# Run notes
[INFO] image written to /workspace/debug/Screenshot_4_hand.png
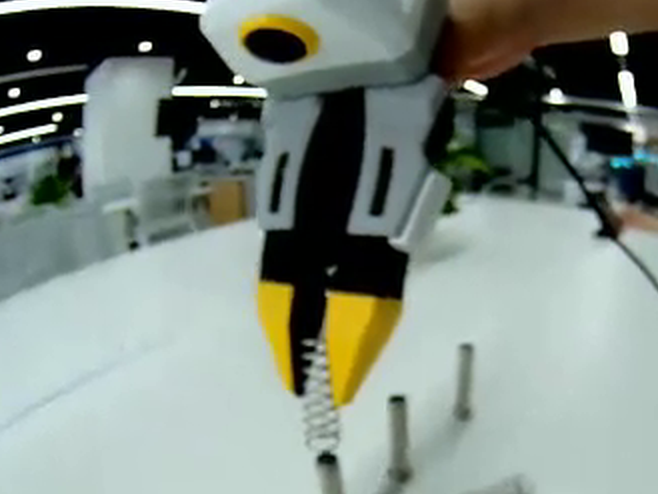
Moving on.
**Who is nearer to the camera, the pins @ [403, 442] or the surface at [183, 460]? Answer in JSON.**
{"result": "pins @ [403, 442]"}

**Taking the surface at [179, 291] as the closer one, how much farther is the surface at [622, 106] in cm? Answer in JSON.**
{"result_cm": 382.8}

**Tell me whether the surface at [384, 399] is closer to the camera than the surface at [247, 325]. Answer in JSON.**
{"result": true}

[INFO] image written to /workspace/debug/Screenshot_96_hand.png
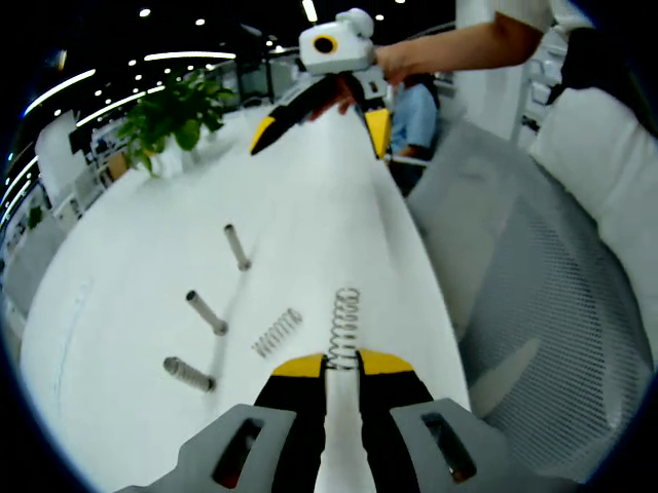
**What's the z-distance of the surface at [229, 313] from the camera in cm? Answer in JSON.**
{"result_cm": 19.5}

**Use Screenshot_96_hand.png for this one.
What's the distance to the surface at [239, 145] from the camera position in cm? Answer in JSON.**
{"result_cm": 59.6}

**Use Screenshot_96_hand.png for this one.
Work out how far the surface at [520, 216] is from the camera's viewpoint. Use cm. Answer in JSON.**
{"result_cm": 17.0}

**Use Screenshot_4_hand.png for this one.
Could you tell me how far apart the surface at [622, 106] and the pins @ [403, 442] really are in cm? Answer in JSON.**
{"result_cm": 601.7}

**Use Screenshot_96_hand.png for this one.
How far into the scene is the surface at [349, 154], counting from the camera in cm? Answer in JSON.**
{"result_cm": 47.7}

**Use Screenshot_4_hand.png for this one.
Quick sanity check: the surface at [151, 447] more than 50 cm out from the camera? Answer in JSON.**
{"result": false}

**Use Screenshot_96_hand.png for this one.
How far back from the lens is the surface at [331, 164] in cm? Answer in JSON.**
{"result_cm": 43.1}

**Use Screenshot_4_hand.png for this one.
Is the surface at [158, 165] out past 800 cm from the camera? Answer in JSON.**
{"result": false}

